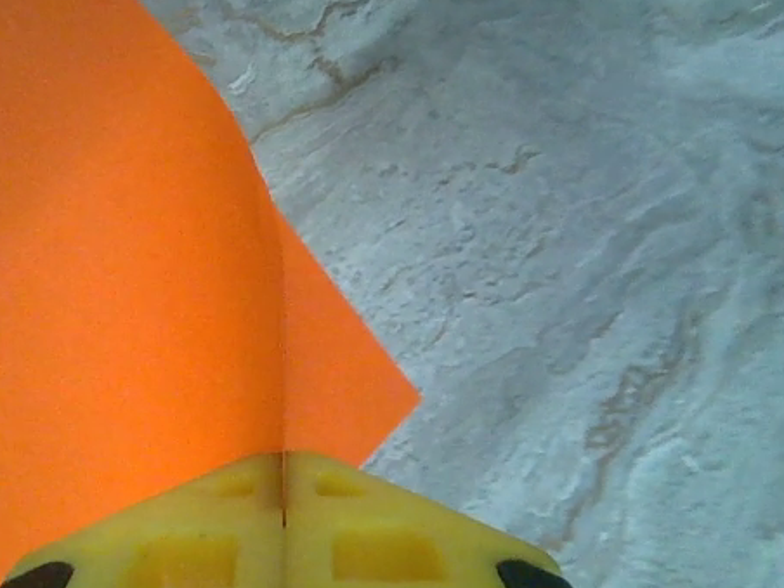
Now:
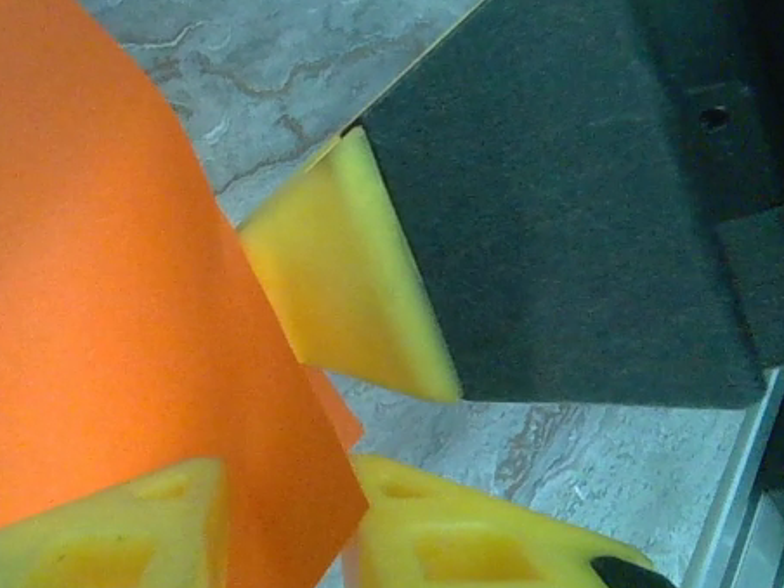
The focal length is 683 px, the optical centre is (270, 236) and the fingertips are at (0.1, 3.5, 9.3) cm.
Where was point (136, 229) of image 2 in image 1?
[165, 192]
